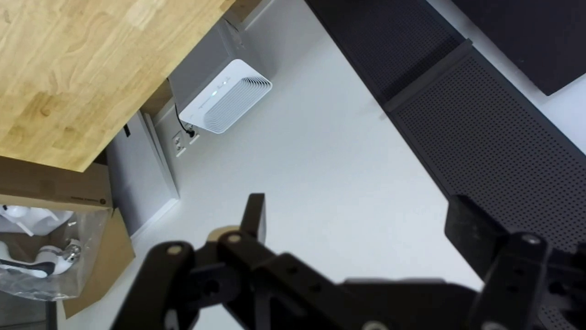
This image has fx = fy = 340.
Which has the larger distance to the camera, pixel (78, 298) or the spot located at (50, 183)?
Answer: pixel (78, 298)
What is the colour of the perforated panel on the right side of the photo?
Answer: Black
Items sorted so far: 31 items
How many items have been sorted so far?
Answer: 31 items
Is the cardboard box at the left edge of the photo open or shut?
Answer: Open
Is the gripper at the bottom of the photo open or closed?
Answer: The gripper is open.
